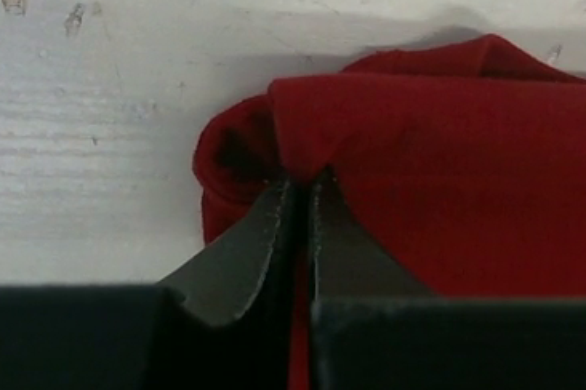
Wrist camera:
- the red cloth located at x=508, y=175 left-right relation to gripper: right
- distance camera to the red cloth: 15.3 centimetres
